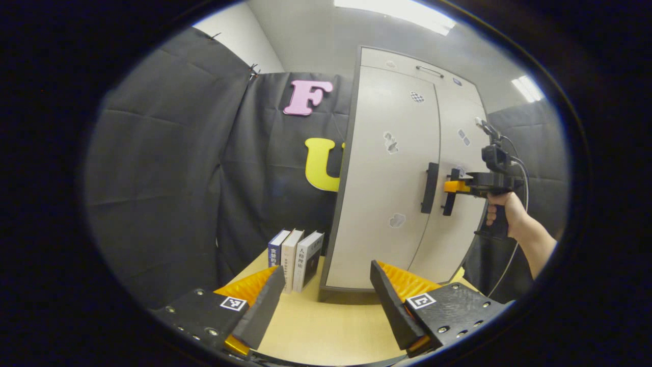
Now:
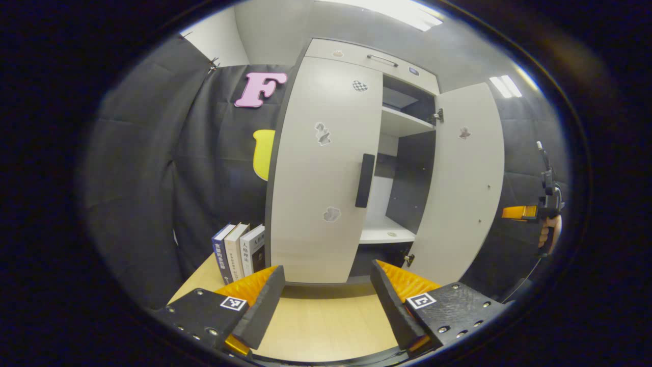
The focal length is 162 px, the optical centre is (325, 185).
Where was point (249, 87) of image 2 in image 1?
[296, 95]
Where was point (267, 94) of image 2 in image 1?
[315, 102]
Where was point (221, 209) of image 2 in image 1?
[270, 215]
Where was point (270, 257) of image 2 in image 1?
[329, 264]
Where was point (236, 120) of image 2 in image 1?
[286, 127]
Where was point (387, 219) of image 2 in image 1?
hidden
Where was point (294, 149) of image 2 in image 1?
[365, 156]
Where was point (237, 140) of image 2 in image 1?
[288, 147]
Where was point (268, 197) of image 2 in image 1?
[338, 203]
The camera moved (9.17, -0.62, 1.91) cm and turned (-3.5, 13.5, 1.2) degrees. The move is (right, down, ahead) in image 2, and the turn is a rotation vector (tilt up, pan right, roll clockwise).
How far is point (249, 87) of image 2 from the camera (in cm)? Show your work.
In image 1: (296, 95)
Lens distortion: too large to triangulate
Depth ~ 89.7 cm
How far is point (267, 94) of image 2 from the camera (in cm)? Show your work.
In image 1: (315, 102)
Lens distortion: too large to triangulate
Depth ~ 94.3 cm
